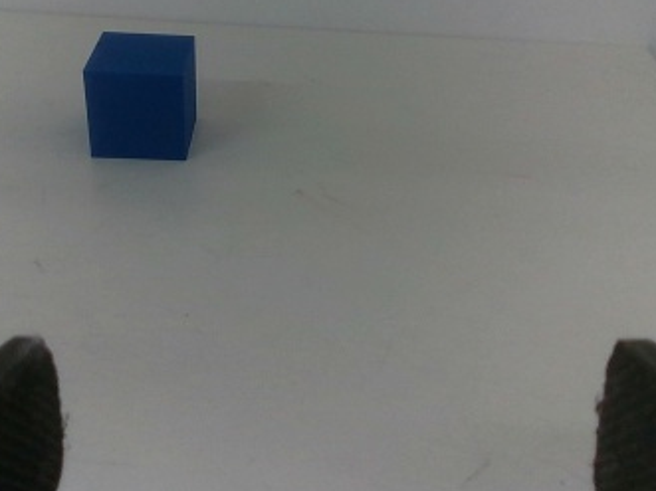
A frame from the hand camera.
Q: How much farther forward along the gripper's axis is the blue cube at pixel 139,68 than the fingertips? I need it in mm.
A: 337 mm.
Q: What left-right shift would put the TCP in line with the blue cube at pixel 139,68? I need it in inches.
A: 3.2 in to the left.
